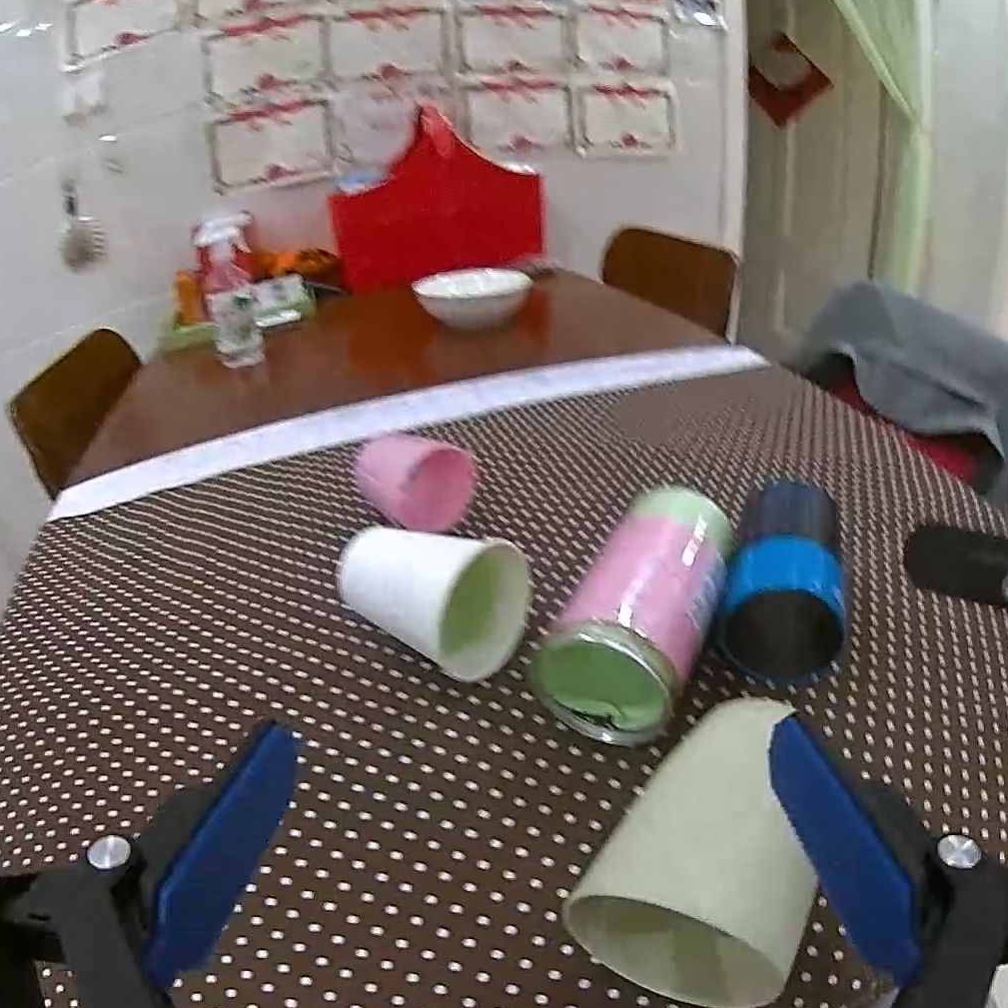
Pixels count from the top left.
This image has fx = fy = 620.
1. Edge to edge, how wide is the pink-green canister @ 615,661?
Looks like 6.4 cm.
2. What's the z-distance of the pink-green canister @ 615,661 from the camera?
That's 26.3 cm.
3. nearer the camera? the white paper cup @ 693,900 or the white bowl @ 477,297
The white paper cup, I think.
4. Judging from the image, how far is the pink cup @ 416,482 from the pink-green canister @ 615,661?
It comes to 21.8 cm.
